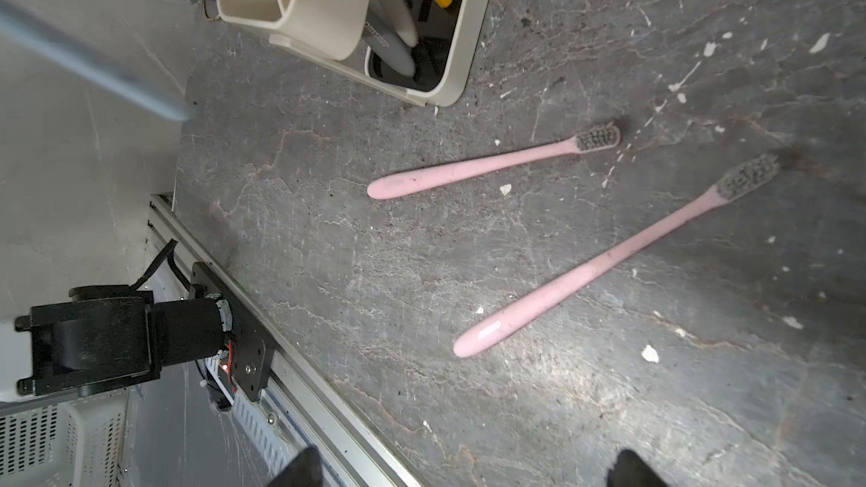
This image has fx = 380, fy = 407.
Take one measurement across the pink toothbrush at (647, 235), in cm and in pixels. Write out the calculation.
Real span: about 18.3 cm
Edges: (454, 351), (777, 158)
Span in pixels = sqrt((777 - 454)^2 + (351 - 158)^2) = 376 px
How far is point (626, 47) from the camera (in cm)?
18.5
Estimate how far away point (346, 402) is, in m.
0.32
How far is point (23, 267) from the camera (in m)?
0.53
